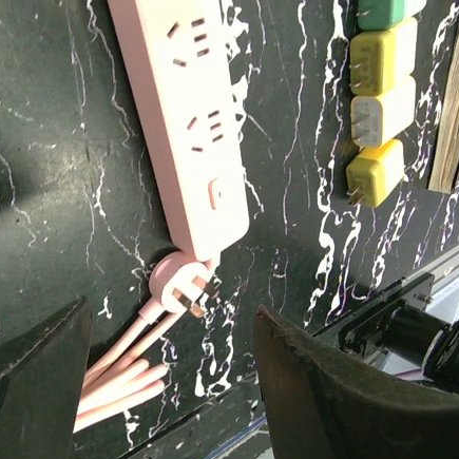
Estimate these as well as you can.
If the pinkish power strip at (172, 44) is to end up where the yellow plug at (376, 171) is now, must it go right or left in the camera view?
=> Right.
An arrow in the image starts at the yellow plug at (376, 171) and ends at the pinkish power strip at (172, 44). Ignoring vertical movement, which way does it point, left or right?
=> Left.
Would the lens need a shorter focus distance for the yellow plug at (376, 171) than for the pinkish power strip at (172, 44)?
=> No.
